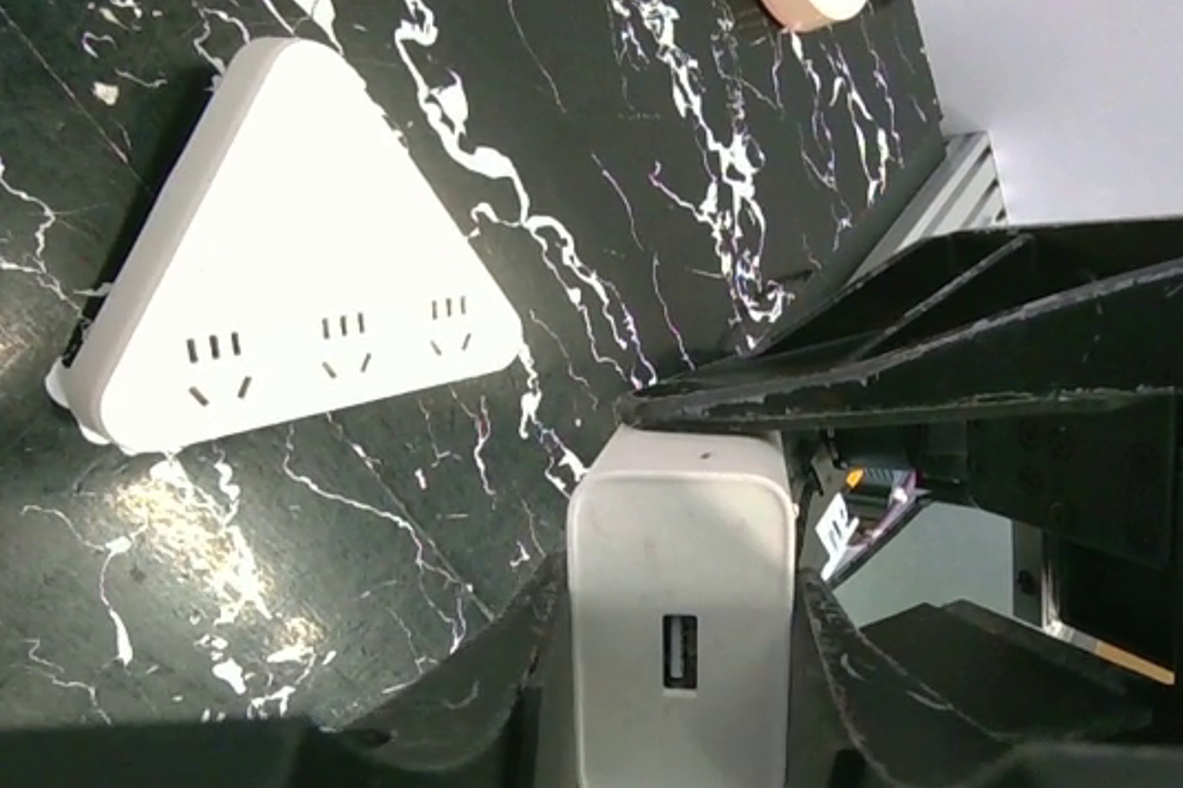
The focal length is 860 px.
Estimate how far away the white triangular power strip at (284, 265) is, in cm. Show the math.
Physical size ≈ 13.1 cm
Edge pixels: (69, 409), (422, 175)
Size in the image = √((422 − 69)² + (409 − 175)²) = 424 px
Distance = focal length × physical size ÷ size in the image = 860 × 13.1 ÷ 424 = 26.6 cm
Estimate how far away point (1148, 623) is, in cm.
17.6
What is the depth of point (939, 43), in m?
0.675
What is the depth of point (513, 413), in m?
0.385
